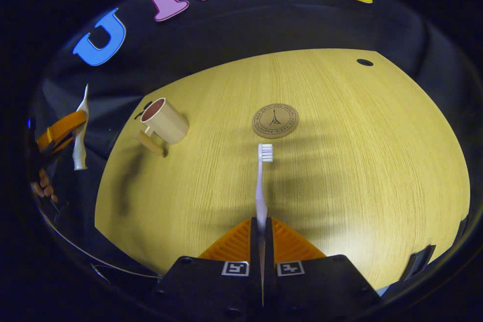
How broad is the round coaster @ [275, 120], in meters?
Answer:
Maybe 0.089 m.
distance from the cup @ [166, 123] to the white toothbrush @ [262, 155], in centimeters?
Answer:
The distance is about 23.9 cm.
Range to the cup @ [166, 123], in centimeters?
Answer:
It's about 29.3 cm away.
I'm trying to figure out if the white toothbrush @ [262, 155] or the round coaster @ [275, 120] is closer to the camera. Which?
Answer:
The white toothbrush is closest.
